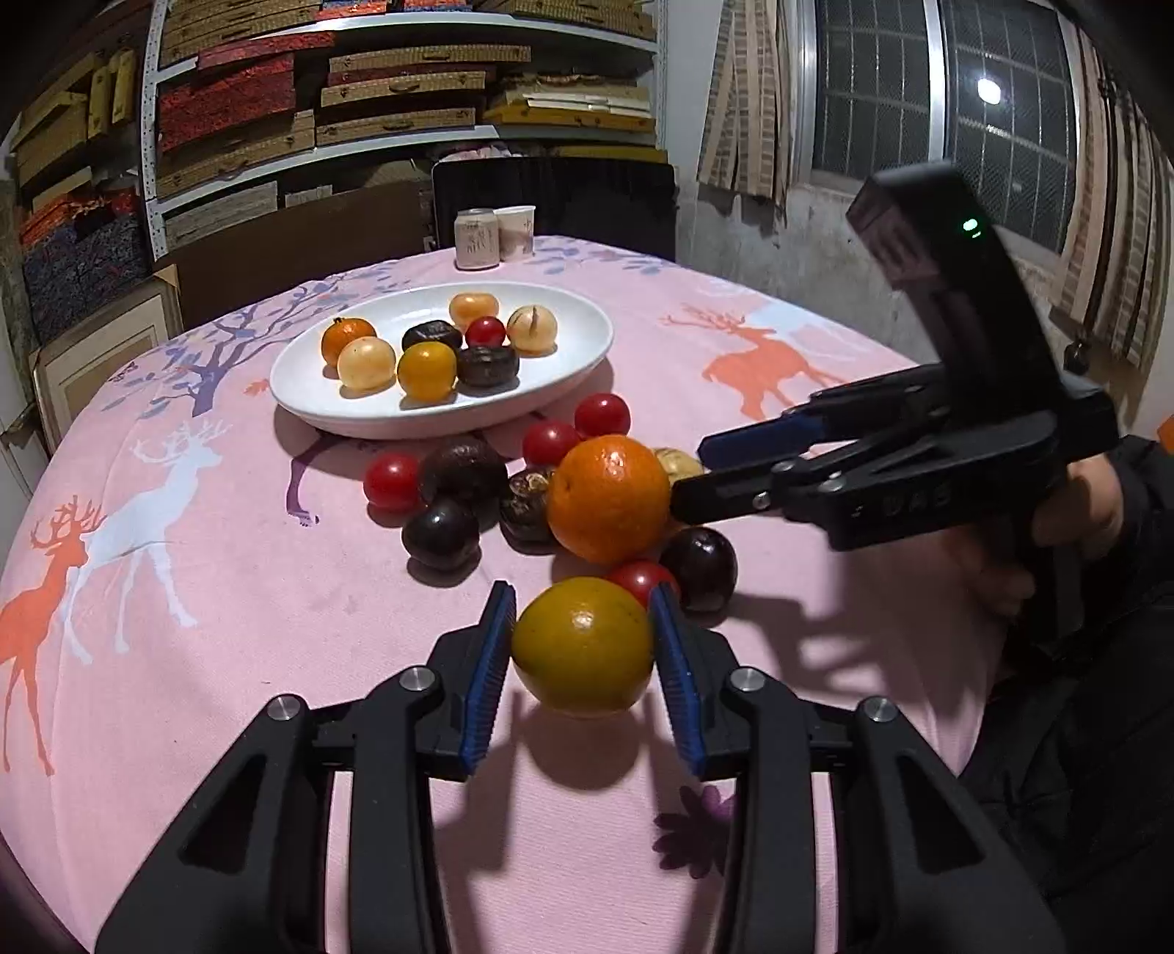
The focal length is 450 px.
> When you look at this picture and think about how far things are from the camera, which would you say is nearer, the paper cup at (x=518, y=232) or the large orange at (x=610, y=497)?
the large orange
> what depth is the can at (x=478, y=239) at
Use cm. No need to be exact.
~57 centimeters
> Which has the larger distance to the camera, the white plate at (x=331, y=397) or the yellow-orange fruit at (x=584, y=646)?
the white plate
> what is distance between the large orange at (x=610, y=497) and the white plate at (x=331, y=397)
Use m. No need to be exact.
~0.24 meters
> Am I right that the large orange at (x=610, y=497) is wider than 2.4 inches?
no
